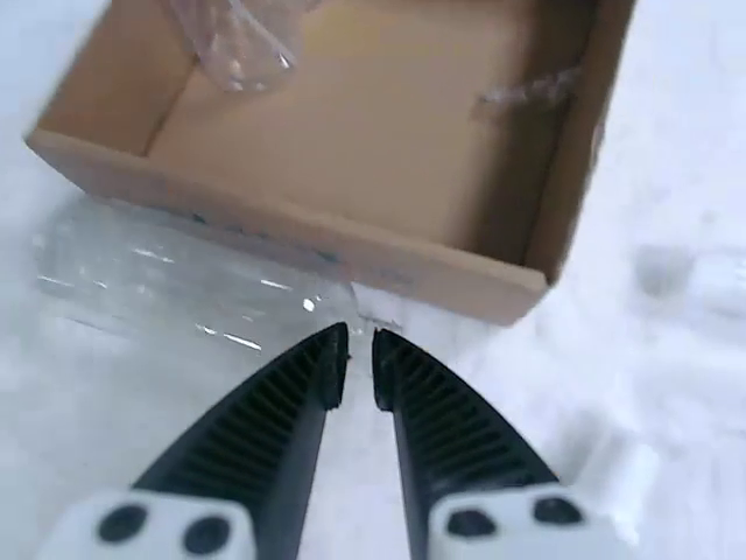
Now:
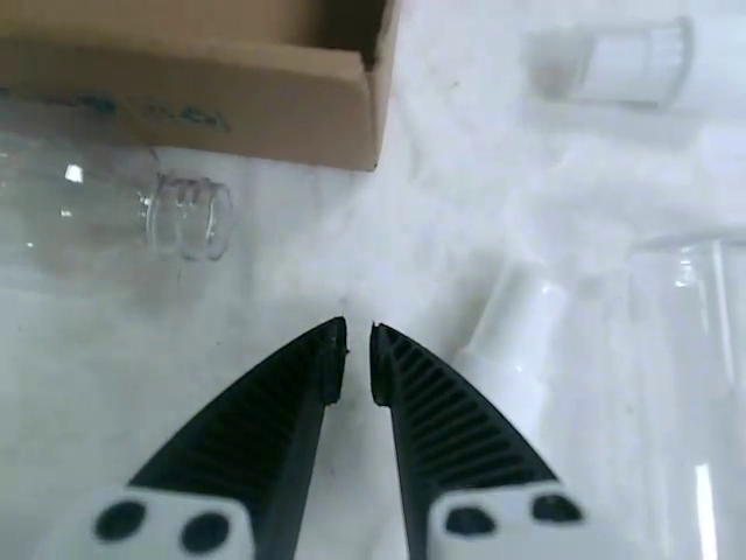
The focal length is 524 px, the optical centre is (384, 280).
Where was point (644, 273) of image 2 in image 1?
[720, 455]
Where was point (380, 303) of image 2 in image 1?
hidden
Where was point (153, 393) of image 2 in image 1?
hidden
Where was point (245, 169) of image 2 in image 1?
[403, 309]
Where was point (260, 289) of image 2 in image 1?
hidden
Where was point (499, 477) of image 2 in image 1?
on the gripper
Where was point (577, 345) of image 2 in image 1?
[660, 507]
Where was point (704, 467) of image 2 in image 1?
out of view
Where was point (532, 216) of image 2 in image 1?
[631, 389]
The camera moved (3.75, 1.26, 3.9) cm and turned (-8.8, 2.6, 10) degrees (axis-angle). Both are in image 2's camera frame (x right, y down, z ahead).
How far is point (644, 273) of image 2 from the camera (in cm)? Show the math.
In image 1: (720, 455)
Lens distortion: small
Without the rotation = (720, 455) rotated by (8.8, -2.6, -10) degrees = (695, 311)
Shift in x = 695 - 644 = 51 px
Pixels from centre = 695 - 384 = 311 px
Depth = (focal length * move right - pixels from centre * move ahead) / shift = (524 * 3.75 - 311 * 3.9) / 51 = (1965 - 1212.9) / 51 = 752.1 / 51 = 14.7 cm
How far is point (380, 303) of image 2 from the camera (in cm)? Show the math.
In image 1: hidden, so can't triangulate
Estimated depth ≈ 14.3 cm
